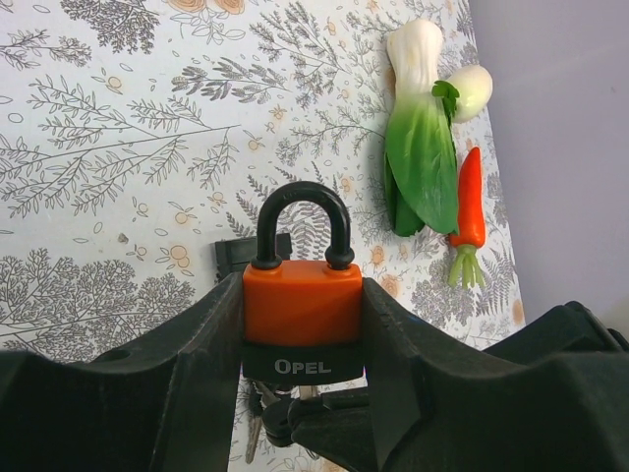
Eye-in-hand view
Pixel (484, 371) sits 2.5 in from the camera.
Along the camera's viewing axis, pixel (187, 30) is 11.2 in out.
Measured point to point, pixel (62, 352) and pixel (473, 441) are 9.1 in apart.
